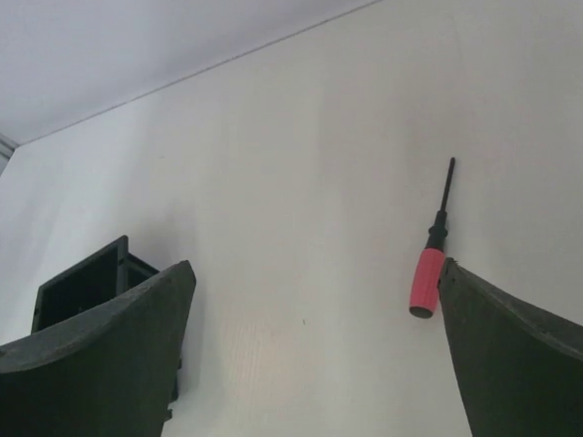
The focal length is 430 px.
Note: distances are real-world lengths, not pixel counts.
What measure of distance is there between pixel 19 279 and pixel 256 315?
1.357 ft

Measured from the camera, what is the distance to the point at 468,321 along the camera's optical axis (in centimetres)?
11.6

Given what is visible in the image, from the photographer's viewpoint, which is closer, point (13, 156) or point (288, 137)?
point (288, 137)

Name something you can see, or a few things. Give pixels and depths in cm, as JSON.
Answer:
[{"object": "bin", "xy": [79, 282], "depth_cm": 45.7}, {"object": "screwdriver", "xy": [428, 277], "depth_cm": 32.0}]

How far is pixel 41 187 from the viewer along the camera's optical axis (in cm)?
72.4

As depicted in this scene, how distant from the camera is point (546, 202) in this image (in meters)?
0.32

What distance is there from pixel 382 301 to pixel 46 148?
70.3cm

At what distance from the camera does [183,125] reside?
2.017ft

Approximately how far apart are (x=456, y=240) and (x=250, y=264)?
0.649 ft

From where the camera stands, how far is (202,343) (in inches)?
16.09

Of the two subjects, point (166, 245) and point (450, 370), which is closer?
point (450, 370)

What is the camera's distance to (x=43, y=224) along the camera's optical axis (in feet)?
2.18

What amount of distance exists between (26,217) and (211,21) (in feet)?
1.39

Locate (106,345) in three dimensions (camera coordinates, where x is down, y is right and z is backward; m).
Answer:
(0.026, -0.038, -0.090)

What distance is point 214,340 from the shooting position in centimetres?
40.4

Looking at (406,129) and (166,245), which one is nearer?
(406,129)

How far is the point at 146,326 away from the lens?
0.11m

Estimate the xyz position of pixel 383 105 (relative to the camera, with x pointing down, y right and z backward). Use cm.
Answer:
(-12.1, 9.8, -45.3)
